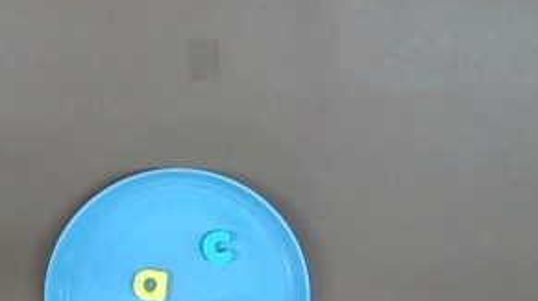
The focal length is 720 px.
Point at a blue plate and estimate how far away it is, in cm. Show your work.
Position in the image: (180, 274)
Opposite edges: (45, 297), (309, 297)
Size in the image = 309 - 45 = 264 px
True size ≈ 20.0 cm
Depth = focal length × true size / size in the image = 720 × 20.0 / 264 = 54.5 cm
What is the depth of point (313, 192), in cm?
55.3
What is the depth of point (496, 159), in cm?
55.3
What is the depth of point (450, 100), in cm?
54.8
